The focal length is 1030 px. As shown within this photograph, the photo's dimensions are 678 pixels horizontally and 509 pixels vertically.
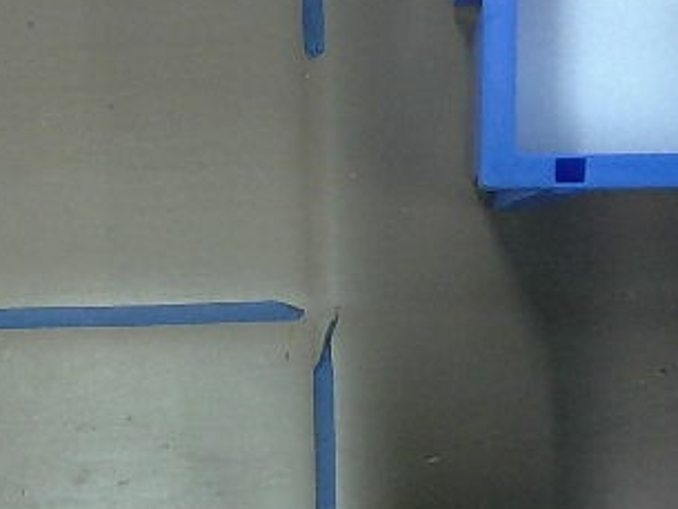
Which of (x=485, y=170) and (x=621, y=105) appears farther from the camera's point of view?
(x=621, y=105)

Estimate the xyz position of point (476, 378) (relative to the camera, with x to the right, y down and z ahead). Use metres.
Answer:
(0.066, 0.060, 0.494)

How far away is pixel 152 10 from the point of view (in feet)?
1.633

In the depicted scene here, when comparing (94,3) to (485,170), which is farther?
(94,3)

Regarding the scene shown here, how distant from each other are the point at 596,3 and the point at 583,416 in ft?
0.624

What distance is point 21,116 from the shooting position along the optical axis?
1.637 feet

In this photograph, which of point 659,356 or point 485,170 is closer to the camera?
point 485,170

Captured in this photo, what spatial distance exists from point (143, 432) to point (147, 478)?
0.076ft

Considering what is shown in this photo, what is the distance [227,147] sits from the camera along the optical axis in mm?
497

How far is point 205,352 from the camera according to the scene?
497 mm

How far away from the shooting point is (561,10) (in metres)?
0.473

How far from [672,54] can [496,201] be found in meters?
0.099

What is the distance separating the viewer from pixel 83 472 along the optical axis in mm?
497

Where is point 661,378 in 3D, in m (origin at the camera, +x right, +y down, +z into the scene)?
(0.152, 0.059, 0.492)

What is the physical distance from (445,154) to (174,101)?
13.3 centimetres

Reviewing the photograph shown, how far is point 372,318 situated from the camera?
1.624 feet

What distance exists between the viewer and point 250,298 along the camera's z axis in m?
0.496

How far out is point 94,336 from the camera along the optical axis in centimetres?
49.8

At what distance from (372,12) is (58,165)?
168 mm

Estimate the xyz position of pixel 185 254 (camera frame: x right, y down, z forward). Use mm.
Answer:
(-75, 0, 497)

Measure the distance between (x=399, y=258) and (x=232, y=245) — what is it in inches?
3.17
